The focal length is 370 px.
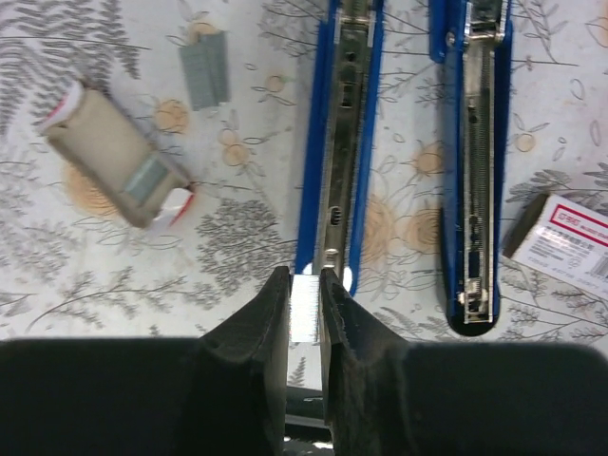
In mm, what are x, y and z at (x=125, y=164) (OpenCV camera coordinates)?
(-99, -37, 202)

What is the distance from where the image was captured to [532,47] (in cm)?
17.8

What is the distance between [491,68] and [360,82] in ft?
0.187

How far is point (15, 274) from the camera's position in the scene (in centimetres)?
22.5

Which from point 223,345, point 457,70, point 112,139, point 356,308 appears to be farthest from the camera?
point 112,139

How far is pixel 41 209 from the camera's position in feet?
0.699

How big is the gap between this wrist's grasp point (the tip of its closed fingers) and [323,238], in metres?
0.036

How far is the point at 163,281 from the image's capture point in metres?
0.222

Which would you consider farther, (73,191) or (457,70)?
(73,191)

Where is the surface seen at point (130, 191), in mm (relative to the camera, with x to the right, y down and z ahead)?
(-98, -23, 205)

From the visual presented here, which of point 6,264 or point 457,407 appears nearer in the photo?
point 457,407

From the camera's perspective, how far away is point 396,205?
0.202 metres

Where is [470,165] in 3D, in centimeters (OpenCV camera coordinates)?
(7.5, -3.1, 17.0)

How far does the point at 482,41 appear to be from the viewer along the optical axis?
0.155 metres

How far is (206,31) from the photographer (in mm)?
183

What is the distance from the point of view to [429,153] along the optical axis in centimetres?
19.3

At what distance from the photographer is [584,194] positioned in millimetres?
196

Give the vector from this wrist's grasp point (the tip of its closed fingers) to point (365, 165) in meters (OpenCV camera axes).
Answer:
(0.029, -0.051, 0.033)

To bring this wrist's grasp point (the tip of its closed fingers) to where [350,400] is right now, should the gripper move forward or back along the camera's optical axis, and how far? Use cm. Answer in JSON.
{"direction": "back", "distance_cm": 9.7}

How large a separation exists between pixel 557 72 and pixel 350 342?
0.184 meters

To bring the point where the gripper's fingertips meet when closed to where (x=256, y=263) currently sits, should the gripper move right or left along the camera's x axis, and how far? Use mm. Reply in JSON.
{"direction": "left", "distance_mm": 28}

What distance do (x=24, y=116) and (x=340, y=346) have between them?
0.220 m

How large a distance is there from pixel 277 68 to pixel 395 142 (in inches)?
2.78

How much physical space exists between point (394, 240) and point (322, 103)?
8.4 cm

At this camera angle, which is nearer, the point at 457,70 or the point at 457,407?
the point at 457,407

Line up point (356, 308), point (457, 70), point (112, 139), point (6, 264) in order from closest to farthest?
point (356, 308) → point (457, 70) → point (112, 139) → point (6, 264)

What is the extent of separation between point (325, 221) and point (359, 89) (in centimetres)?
6.1
